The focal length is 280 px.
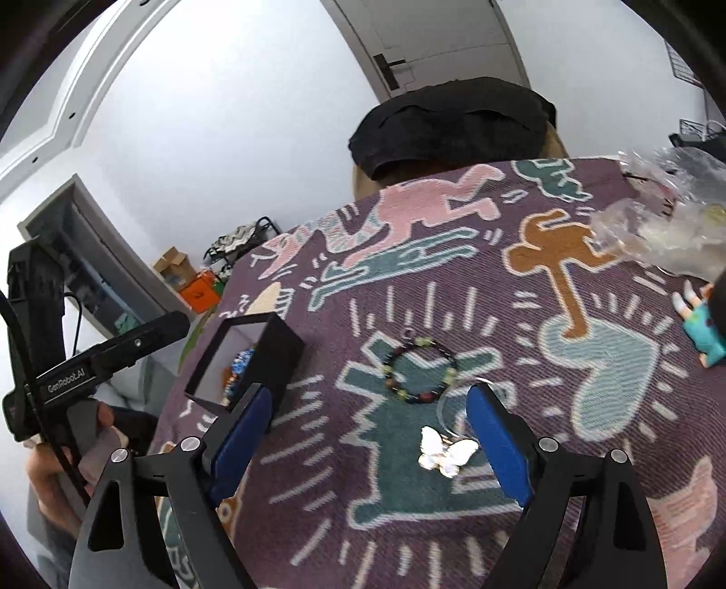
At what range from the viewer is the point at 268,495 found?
20.5 centimetres

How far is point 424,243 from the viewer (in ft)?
1.163

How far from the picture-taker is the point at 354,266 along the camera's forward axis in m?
0.389

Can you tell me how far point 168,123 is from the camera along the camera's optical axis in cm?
125.5

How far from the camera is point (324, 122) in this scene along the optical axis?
4.450 feet

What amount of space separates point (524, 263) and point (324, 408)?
0.250 m

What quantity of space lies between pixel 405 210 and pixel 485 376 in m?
0.303

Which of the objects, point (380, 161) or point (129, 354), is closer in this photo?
point (129, 354)

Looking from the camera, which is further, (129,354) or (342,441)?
(342,441)

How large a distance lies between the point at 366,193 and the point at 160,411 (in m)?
1.540

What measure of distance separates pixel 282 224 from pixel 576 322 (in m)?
1.999

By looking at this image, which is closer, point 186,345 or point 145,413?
point 145,413

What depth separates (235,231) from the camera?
1781mm

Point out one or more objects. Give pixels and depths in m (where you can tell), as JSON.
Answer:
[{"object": "box", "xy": [282, 349], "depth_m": 0.289}, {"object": "white butterfly pendant", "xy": [447, 453], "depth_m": 0.172}, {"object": "dark beaded bracelet", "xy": [420, 372]}]

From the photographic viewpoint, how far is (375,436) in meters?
0.211

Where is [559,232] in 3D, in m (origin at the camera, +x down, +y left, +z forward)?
(-0.093, -0.224, 0.261)

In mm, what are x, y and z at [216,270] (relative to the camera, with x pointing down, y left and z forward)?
(-340, 1239, 2047)

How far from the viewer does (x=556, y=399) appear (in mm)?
163
